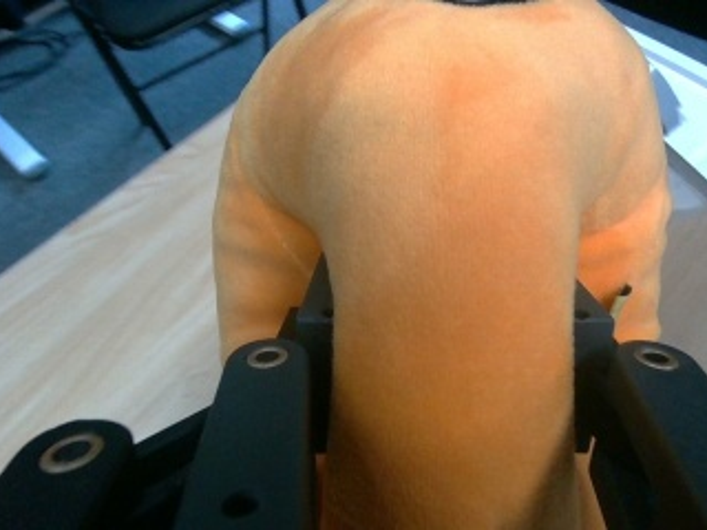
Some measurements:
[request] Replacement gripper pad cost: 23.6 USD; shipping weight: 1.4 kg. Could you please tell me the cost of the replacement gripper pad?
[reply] 23.6 USD
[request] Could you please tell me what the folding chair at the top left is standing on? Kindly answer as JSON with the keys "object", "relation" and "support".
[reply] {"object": "chair", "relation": "on", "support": "carpeted floor"}
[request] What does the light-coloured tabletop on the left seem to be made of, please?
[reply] Wood or wood-effect laminate
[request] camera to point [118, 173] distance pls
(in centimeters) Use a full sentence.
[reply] In camera coordinates, point [118, 173] has a depth of 138.4cm.
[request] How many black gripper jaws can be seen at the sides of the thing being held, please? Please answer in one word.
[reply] Two
